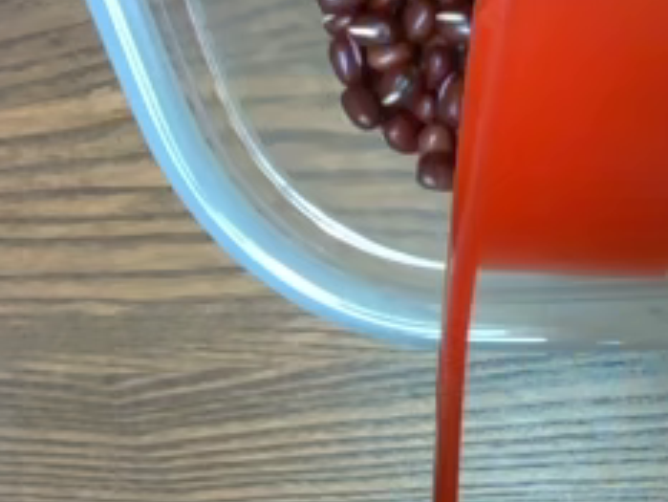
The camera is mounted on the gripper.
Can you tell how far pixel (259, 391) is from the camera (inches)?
9.4in
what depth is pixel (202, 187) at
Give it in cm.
12.5cm
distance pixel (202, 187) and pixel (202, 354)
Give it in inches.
4.8in
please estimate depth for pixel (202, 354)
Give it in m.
0.240m
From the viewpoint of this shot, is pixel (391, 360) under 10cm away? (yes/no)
no
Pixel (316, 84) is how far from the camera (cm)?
19.6cm
